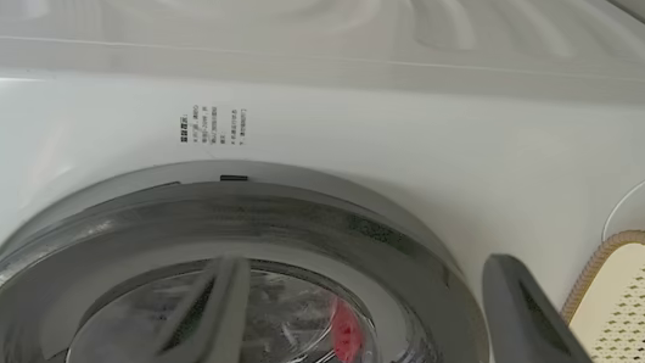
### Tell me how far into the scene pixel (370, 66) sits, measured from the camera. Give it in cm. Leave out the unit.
47.3

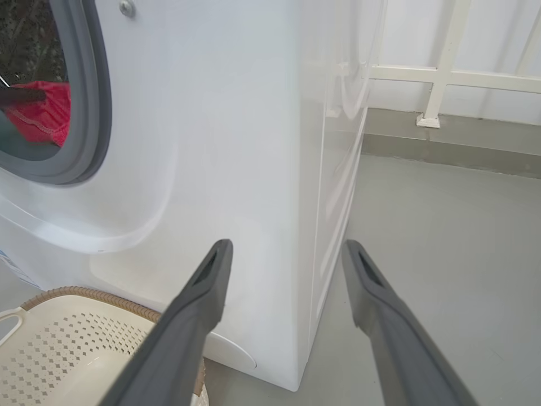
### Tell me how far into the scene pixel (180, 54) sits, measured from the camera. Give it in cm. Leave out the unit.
13.8

